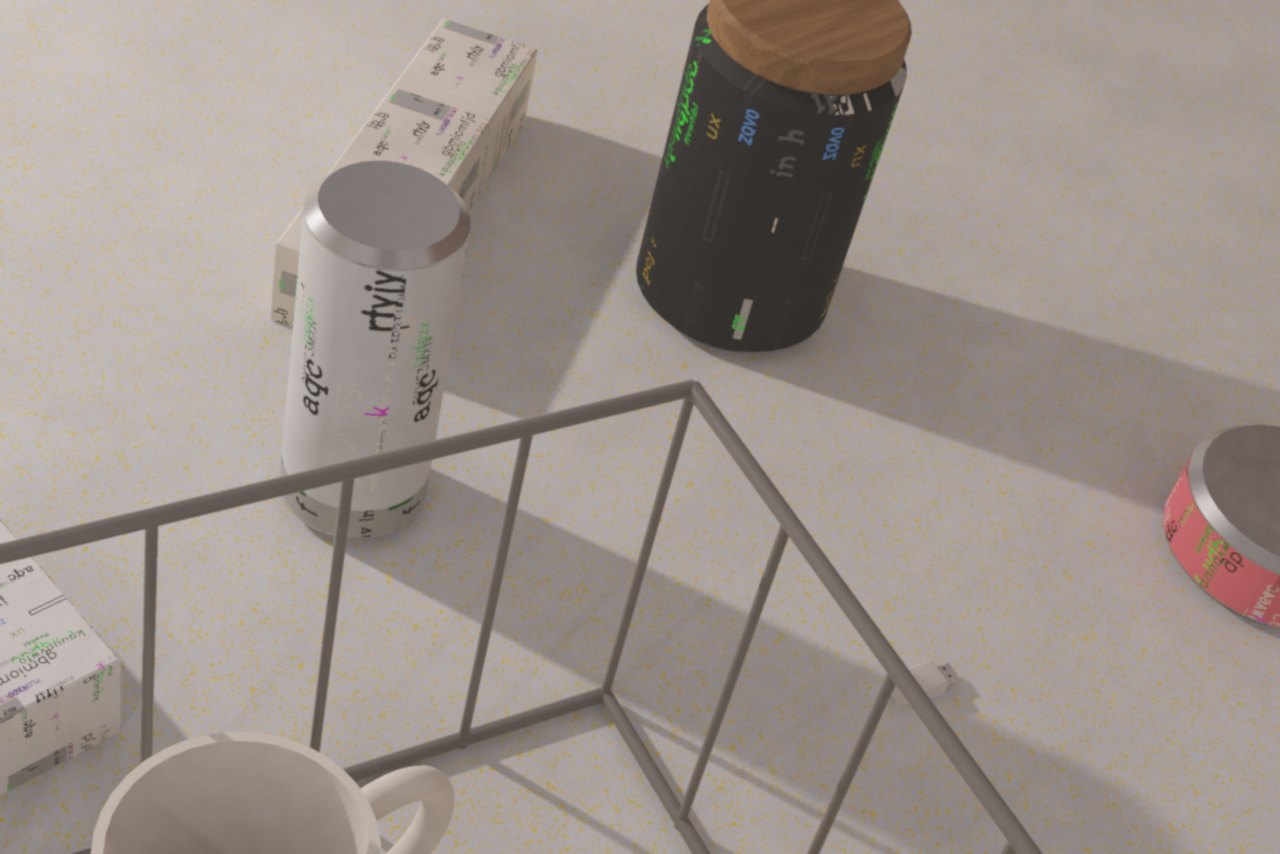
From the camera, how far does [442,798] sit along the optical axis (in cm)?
55.6

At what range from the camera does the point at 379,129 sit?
800 millimetres

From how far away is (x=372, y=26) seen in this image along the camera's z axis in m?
0.923

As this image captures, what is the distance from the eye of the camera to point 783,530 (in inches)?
20.97

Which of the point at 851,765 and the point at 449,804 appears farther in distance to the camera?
the point at 449,804

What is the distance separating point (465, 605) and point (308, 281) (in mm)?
133

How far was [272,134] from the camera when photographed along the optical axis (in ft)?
2.790

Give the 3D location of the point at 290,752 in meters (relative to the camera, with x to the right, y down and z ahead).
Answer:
(-0.095, 0.089, 0.531)

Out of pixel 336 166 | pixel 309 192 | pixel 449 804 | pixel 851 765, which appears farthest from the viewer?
pixel 336 166

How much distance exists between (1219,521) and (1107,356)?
13.2cm

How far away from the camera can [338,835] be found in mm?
541

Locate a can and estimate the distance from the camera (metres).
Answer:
[371,336], 0.622 metres

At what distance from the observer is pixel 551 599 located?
692mm

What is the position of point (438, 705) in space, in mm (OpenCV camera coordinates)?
(-67, 93, 650)

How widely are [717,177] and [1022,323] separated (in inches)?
7.22

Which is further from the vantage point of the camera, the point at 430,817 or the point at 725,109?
the point at 725,109

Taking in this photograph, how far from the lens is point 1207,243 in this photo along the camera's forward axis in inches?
36.47

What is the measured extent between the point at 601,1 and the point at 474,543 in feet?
1.233
